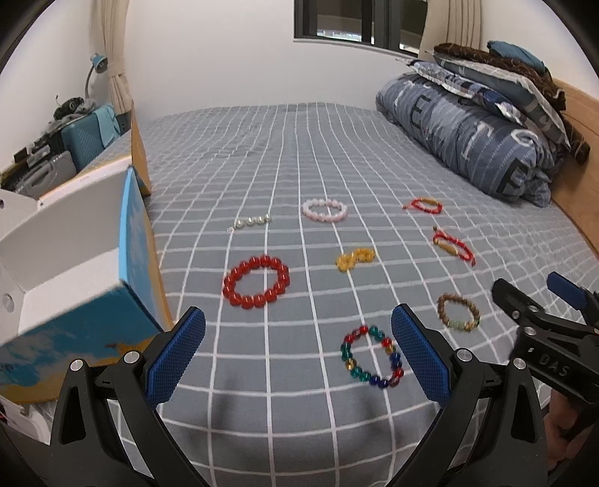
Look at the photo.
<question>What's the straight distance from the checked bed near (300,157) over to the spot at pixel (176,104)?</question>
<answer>About 949mm.</answer>
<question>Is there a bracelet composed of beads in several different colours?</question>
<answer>Yes, there is a multicoloured beaded bracelet.</answer>
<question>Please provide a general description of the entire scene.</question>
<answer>The photo shows a grey bed surface with a white grid pattern, on which several bracelets and small beaded items of various colours are spread out. An open box stands on the left, folded bedding is piled at the far right, and black gripper jaws with blue pads appear in the foreground. A white wall, a window and curtains are visible in the background.</answer>
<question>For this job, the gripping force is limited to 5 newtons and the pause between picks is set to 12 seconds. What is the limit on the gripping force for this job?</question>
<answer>5 newtons</answer>
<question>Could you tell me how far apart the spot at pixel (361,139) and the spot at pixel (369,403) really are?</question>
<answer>Around 855mm, point to point.</answer>
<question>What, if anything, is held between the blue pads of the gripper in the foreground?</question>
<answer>Nothing; it is empty.</answer>
